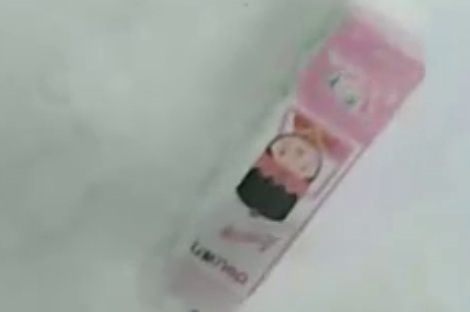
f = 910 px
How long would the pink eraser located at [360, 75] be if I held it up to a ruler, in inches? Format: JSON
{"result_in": 3}
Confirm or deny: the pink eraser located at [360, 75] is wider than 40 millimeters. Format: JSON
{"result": false}
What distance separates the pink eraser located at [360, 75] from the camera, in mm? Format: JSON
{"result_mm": 165}
